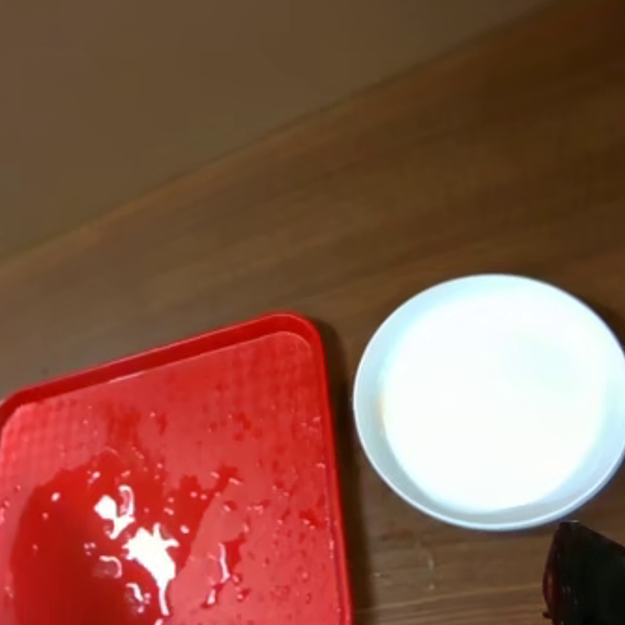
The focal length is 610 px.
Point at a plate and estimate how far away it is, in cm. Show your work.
Location: (494, 384)
Endpoints: (494, 276), (494, 528)
Size in pixels = 528 − 276 = 252 px
Physical size ≈ 18.2 cm
Distance = focal length × physical size ÷ size in pixels = 610 × 18.2 ÷ 252 = 44.1 cm
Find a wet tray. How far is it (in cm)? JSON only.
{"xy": [154, 534], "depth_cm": 52.9}
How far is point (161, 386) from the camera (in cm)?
59.7
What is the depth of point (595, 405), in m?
0.41
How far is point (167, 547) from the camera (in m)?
0.52
